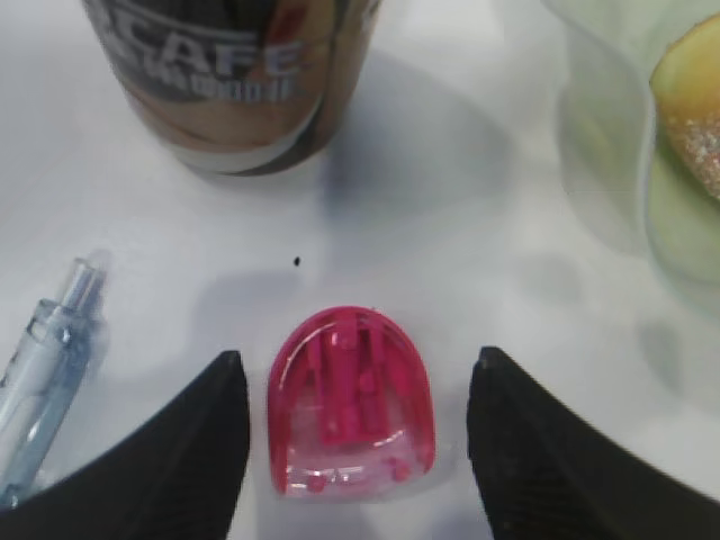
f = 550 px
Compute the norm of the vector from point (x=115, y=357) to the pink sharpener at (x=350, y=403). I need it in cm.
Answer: about 5.7cm
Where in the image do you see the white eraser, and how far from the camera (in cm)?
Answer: not in the image
